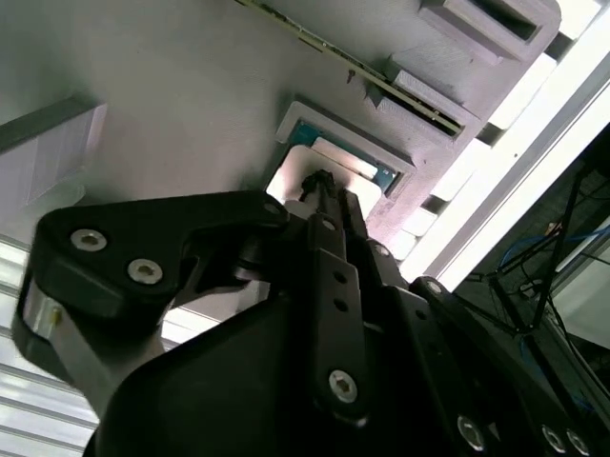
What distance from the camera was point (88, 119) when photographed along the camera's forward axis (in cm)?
15.2

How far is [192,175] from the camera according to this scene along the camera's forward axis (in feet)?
0.566

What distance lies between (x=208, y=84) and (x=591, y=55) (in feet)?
0.499

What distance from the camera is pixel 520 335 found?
35.07 inches

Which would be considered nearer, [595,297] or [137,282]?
[137,282]

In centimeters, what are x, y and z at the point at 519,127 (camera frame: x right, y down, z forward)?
(9.4, -4.3, 16.3)

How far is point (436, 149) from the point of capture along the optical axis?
16.2 centimetres

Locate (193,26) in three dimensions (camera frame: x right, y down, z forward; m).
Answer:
(-0.041, -0.075, 0.140)

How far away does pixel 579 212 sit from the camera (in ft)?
3.543

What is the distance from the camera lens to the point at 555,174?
0.568 feet

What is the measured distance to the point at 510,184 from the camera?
0.582 ft

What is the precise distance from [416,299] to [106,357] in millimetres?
76

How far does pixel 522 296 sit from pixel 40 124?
1.372 m

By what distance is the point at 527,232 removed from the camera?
1144mm

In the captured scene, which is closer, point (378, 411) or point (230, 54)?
point (378, 411)

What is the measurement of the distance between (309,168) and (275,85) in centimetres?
3.6

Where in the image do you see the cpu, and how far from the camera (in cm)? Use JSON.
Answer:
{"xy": [289, 184], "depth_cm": 15.6}

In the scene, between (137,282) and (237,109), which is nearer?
(137,282)
